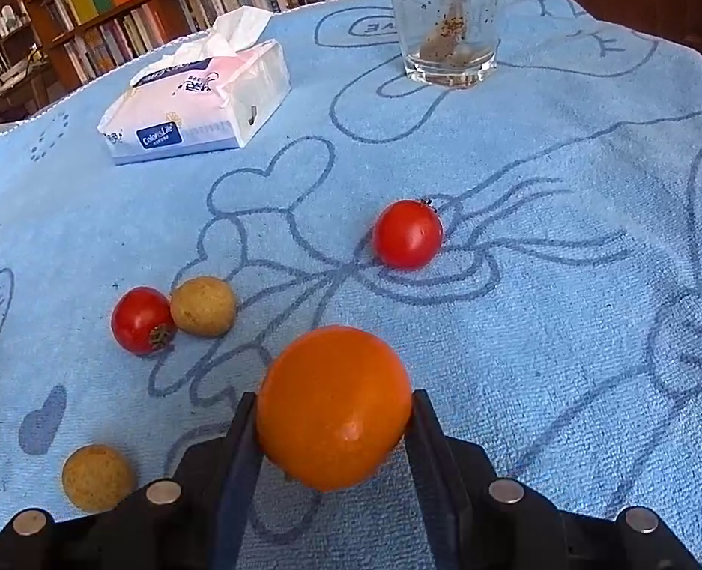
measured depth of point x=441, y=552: 7.3 cm
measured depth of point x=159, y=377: 17.7 cm
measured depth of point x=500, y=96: 25.8 cm
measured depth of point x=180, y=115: 27.3 cm
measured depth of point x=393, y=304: 17.6 cm
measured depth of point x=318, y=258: 20.1 cm
